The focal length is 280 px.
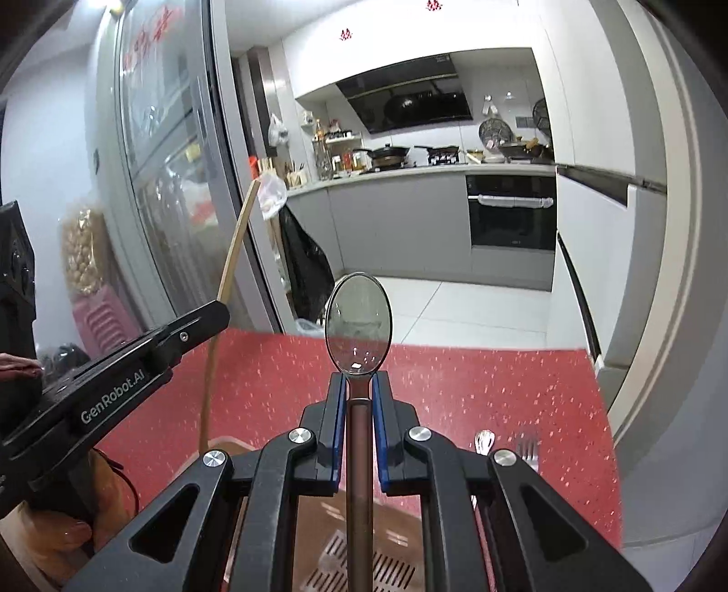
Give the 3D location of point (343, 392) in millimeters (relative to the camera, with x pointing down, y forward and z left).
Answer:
(31, 105, 5)

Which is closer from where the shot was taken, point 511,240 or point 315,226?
point 511,240

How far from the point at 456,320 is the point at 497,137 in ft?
4.45

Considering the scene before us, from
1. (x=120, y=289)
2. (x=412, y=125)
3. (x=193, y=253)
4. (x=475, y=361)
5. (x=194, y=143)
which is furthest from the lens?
(x=412, y=125)

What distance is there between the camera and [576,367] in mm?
290

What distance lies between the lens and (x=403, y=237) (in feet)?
6.04

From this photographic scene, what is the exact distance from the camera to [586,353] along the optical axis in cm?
30.3

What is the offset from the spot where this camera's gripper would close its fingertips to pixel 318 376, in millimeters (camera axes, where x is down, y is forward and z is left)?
(60, 273, 58)

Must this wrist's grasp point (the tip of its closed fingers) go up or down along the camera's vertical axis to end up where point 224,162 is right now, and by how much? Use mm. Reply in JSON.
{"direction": "up", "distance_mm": 298}

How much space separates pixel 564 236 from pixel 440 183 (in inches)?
37.16

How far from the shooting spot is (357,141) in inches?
80.79

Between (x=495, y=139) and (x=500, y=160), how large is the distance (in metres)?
0.23

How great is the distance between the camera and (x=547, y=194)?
119.3 cm

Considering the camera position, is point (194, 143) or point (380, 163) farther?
point (380, 163)

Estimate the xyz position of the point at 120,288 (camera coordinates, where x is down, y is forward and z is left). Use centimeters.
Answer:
(-11.9, 104.3, 120.0)

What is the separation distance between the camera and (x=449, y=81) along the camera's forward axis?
1.35 m

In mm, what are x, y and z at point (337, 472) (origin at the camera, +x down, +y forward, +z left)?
(44, 68, 5)

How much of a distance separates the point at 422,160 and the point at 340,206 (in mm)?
697

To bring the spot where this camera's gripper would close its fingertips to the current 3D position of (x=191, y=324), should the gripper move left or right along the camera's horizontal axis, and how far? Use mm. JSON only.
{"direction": "left", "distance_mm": 89}

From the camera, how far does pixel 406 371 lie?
0.38 m

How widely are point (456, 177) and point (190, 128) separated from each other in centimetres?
144.4

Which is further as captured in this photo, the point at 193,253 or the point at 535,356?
the point at 193,253

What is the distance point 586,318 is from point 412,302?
126.6cm

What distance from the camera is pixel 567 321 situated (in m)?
0.65

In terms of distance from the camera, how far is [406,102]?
65.00 inches

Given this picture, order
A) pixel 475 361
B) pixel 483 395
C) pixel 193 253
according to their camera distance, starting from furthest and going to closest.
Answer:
pixel 193 253
pixel 475 361
pixel 483 395

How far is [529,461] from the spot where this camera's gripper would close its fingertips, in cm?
21.3
